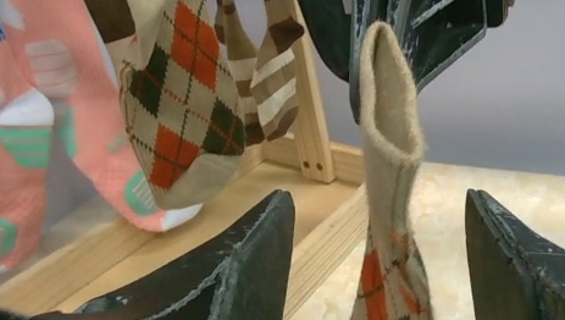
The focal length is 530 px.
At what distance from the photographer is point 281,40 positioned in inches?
21.42

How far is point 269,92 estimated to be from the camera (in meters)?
0.59

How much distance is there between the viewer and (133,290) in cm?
8.8

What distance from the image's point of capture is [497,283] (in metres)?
0.11

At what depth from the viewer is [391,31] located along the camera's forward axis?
159 mm

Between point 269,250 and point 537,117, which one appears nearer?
point 269,250

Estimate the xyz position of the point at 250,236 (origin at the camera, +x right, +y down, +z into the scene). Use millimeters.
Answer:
(-6, 15, 110)

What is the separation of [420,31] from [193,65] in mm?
177

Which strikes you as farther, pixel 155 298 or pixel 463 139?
pixel 463 139

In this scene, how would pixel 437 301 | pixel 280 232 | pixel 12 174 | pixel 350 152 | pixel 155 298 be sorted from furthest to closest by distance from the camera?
pixel 350 152
pixel 12 174
pixel 437 301
pixel 280 232
pixel 155 298

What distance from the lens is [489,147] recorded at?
2.403 ft

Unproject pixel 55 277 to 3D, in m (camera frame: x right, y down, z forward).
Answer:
(-0.223, 0.117, 0.581)

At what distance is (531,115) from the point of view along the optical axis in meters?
0.68

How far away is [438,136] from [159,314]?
2.423 feet

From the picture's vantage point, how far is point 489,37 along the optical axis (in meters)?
0.66

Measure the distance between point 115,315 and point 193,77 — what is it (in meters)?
0.27

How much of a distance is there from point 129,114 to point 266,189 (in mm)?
398

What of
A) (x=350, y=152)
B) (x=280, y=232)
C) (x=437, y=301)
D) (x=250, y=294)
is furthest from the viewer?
(x=350, y=152)

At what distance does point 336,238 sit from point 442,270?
11.5 centimetres

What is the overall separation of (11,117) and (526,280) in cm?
56.6

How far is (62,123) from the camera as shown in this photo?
0.59 metres

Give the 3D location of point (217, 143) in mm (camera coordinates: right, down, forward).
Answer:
(-41, -11, 361)

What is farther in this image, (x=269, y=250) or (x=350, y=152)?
(x=350, y=152)
